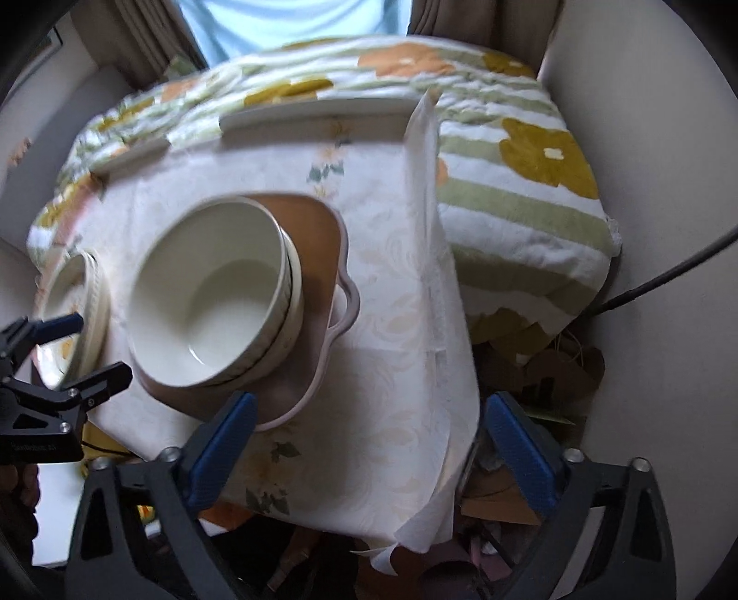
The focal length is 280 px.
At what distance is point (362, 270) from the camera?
0.204m

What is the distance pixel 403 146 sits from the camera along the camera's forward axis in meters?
0.244

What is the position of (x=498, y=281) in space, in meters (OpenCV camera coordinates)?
(0.234, -0.059, 0.470)

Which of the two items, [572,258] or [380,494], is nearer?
[380,494]

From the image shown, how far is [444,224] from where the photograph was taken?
43.2cm

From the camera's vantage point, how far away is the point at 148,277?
13.5 centimetres

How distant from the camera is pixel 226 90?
63.9cm

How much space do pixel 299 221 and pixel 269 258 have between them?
0.029m

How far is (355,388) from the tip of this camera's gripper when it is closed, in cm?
5.1

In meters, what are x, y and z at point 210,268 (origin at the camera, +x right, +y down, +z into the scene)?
(-0.106, -0.031, 0.168)

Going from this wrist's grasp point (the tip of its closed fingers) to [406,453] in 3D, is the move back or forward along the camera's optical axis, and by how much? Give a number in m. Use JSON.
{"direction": "forward", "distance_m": 0.032}

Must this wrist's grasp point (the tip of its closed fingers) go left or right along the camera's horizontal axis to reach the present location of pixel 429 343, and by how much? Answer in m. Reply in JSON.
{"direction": "right", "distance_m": 0.039}

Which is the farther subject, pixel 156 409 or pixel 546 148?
pixel 546 148

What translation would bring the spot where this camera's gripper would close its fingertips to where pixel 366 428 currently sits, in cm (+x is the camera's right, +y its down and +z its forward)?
(-0.2, 3.6, 4.0)

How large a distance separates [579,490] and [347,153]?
11.59 inches

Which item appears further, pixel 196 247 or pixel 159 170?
pixel 159 170

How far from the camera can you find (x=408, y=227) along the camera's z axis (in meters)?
0.213

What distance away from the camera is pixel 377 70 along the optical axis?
1.917 ft

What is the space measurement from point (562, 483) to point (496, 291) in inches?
19.01

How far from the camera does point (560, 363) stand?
56.2cm

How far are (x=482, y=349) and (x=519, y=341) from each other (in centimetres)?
14.9

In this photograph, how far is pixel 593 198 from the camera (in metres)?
0.401

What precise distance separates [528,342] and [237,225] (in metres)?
0.649

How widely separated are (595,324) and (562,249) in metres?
0.256

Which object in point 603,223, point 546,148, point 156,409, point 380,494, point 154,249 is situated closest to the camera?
point 154,249

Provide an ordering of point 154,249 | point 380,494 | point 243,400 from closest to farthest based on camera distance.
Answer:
point 243,400 → point 154,249 → point 380,494

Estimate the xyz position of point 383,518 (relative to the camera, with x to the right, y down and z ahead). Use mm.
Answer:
(10, 131, 148)
